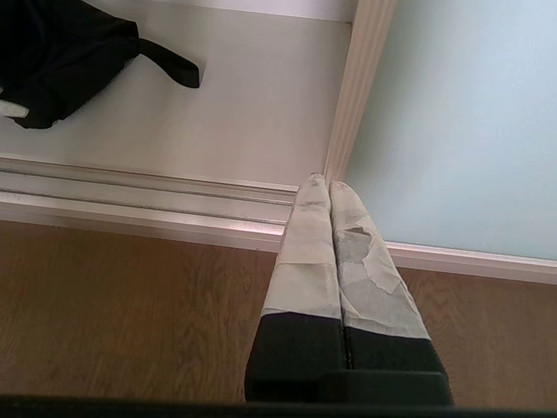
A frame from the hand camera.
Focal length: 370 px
Query: which one closer to camera, the spot at column 167, row 341 or the spot at column 377, row 195?
Result: The spot at column 377, row 195.
Query: which one closer to camera, the spot at column 239, row 39 or the spot at column 460, row 65?
Result: The spot at column 460, row 65.
Query: distance from camera to the spot at column 468, row 263?
Result: About 27.1 inches.
Query: For this image, determine the depth of the spot at column 14, row 279.
Result: About 27.4 inches.
